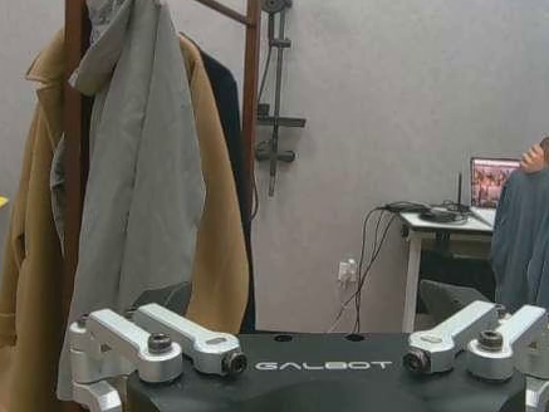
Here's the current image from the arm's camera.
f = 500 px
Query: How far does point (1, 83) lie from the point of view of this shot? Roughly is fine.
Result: about 2.4 m
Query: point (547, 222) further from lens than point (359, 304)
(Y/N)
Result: N
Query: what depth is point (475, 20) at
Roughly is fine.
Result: about 2.3 m
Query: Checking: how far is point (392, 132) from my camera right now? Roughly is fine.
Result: about 2.4 m
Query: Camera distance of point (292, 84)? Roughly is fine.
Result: about 2.4 m
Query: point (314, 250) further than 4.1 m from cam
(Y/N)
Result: N
